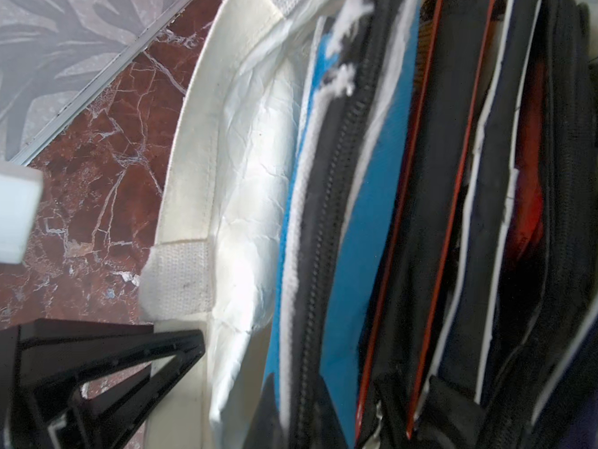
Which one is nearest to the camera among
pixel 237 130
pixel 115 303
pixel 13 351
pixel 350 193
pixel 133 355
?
pixel 350 193

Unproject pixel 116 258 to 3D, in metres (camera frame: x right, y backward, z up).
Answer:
(-0.206, -0.336, -0.035)

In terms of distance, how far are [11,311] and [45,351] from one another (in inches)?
12.00

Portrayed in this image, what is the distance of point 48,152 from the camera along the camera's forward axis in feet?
1.217

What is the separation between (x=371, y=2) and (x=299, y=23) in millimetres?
78

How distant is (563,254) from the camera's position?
0.134 metres

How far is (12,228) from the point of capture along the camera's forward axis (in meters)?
0.100

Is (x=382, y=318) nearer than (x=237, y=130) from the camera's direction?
Yes

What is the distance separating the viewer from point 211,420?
159 mm

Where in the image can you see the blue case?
(375, 221)

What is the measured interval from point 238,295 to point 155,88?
331mm

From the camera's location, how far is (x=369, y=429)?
0.135 metres

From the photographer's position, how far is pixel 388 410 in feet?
0.440

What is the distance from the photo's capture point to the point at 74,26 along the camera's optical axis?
387mm

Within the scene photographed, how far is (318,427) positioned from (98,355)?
0.360 ft

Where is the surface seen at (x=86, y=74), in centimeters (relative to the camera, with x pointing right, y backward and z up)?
(-31.7, -43.4, 20.9)

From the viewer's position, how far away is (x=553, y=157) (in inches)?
5.69

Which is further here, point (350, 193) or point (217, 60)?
point (217, 60)
